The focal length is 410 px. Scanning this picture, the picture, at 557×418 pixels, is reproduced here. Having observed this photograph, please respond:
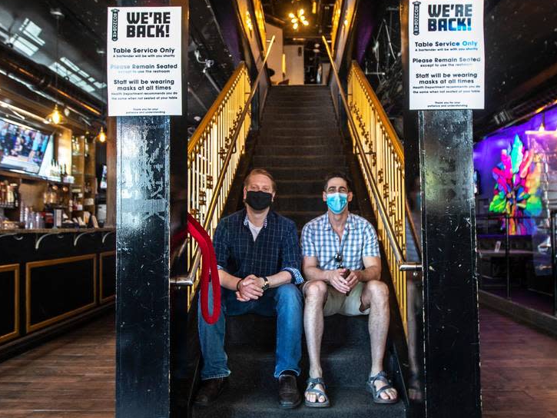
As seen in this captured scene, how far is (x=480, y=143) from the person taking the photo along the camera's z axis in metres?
12.1

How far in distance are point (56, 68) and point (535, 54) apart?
27.5ft

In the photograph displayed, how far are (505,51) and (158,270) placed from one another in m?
7.34

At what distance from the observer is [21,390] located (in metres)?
3.02

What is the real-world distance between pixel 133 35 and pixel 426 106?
131 cm

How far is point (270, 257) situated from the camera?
8.21ft

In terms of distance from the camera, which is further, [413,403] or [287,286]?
[287,286]

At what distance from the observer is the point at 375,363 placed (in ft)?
7.11

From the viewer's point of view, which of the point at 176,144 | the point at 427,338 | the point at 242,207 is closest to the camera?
the point at 427,338

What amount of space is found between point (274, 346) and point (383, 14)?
498 cm

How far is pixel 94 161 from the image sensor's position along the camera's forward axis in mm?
10018

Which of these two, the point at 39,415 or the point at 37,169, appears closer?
the point at 39,415

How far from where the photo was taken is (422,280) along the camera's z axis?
1727mm

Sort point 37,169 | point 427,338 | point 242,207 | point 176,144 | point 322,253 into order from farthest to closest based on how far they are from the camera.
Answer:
point 37,169, point 242,207, point 322,253, point 176,144, point 427,338

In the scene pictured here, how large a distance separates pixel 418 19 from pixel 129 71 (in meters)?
1.28

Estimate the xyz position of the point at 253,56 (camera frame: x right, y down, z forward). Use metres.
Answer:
(-0.40, -2.72, 7.60)

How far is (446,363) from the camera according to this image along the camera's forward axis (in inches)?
65.4

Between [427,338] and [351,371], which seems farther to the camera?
[351,371]

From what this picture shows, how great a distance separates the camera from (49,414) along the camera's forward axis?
2.59 metres

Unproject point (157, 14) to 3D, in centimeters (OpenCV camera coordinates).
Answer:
(-51, -84, 189)

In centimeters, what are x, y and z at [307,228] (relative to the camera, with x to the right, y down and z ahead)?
(20, 13, 260)

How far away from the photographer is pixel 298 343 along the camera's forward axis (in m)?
2.19

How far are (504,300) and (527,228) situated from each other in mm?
4974
